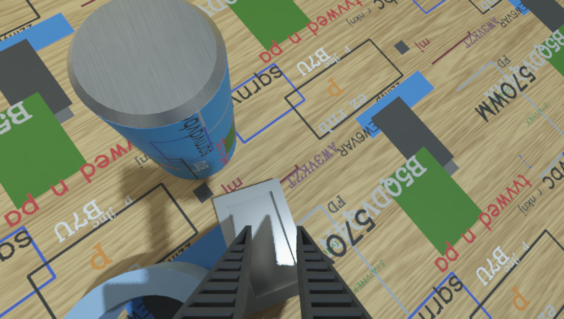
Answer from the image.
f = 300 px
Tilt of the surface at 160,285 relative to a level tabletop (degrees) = 0
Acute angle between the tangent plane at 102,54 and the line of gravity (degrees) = 90
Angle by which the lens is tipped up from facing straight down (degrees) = 16
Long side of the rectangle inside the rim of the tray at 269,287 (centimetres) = 6.7
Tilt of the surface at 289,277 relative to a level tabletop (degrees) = 0
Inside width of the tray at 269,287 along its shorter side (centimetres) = 3.5
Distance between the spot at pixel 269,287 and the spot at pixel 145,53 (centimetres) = 16.9
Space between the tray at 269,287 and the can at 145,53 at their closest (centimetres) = 1.9
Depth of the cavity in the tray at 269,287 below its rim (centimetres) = 0.8
